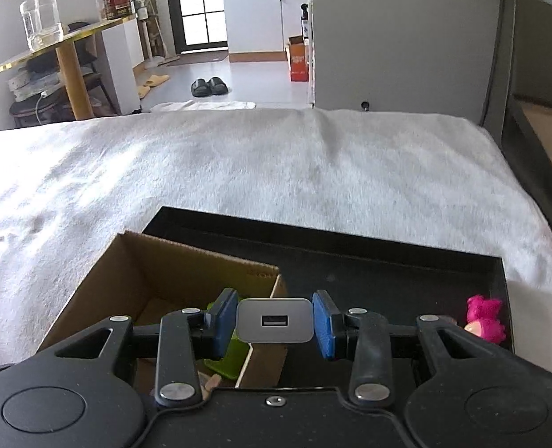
Q: Is point x=271, y=83 farther from the camera than point x=426, y=103, or is it the other way around?
A: Point x=271, y=83.
Q: Kindly provide the distance between point x=438, y=139 and point x=501, y=332. [centimetres]
A: 39.1 cm.
Q: i need the depth for point x=501, y=332
[centimetres]
A: 23.1 cm.
Q: Has point x=448, y=356 got more than 14 cm of space between it and the camera?
A: Nope.
Q: What is the true 3D distance from point x=254, y=15 to point x=206, y=282? [centimetres]
A: 257.0 cm.
Q: Point x=254, y=15 or point x=438, y=139, which one's closer?
A: Point x=438, y=139.
Q: Quick one: depth of point x=206, y=282? [centimetres]
A: 25.7 cm.
Q: What is the true 3D distance from point x=426, y=103 to point x=271, y=83? [centimetres]
A: 104.9 cm.
